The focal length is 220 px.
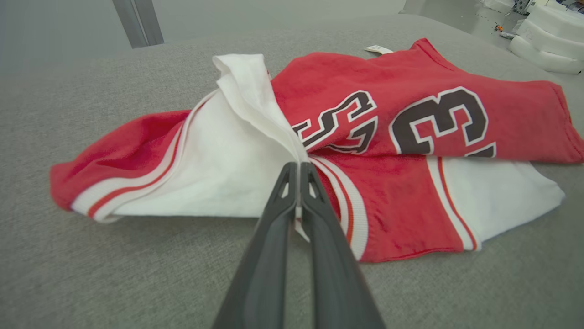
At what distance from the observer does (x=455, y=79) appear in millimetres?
169

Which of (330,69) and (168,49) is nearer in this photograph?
(330,69)

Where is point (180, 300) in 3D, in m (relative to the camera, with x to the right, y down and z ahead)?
(-0.052, 0.068, 0.103)

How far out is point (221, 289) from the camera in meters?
0.108

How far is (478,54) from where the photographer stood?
13.56 inches

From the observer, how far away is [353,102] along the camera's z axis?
0.149 metres

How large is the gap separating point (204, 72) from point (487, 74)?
362 millimetres

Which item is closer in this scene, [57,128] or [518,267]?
[518,267]

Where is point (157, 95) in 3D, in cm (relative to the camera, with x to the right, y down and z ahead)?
(-11.8, -5.4, 19.5)

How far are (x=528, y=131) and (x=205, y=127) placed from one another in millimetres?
244

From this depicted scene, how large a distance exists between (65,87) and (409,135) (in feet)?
0.984

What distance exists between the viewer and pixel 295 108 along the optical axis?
159 millimetres

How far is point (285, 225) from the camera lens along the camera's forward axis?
0.241 feet

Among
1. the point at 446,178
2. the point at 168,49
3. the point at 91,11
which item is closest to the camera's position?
the point at 446,178

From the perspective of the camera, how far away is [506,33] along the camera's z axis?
180.4 cm

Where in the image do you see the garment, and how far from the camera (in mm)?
[255, 100], 133 mm

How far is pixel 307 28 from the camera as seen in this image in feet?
1.113

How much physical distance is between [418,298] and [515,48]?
222.7cm
